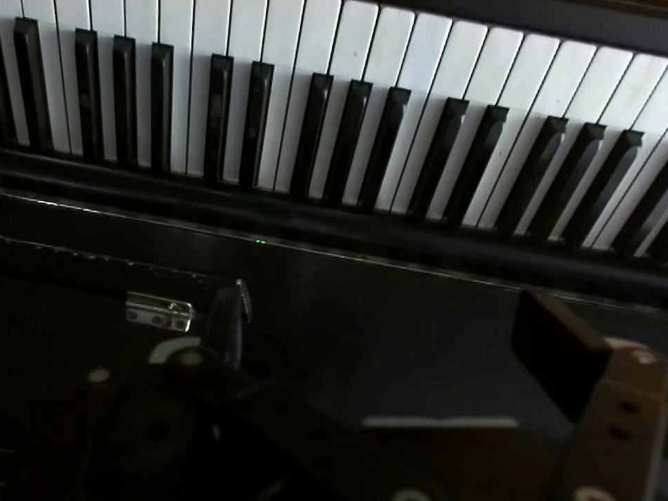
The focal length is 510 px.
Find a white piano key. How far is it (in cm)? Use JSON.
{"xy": [502, 39], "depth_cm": 32.8}
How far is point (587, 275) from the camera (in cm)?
39.5
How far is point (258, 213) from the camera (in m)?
0.394
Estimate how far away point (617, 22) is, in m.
0.320
